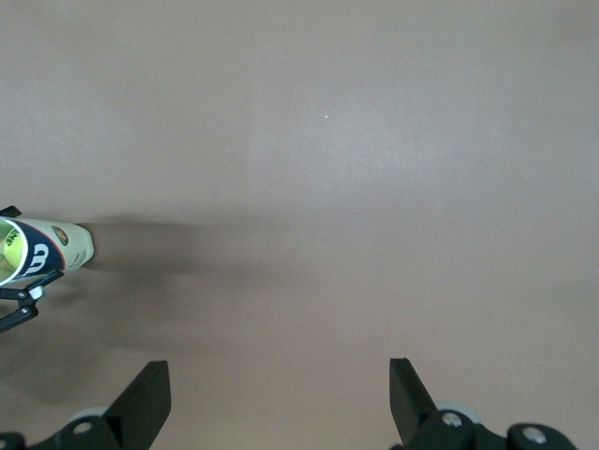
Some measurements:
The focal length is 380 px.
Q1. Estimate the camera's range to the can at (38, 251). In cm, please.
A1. I'd estimate 41.6 centimetres.

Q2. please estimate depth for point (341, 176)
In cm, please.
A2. The depth is 57.4 centimetres.

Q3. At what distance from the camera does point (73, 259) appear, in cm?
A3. Roughly 50.4 centimetres.

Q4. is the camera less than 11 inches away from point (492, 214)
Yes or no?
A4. No.

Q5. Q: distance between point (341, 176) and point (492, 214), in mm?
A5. My estimate is 245 millimetres.

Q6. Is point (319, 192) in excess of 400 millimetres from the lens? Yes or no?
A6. Yes.

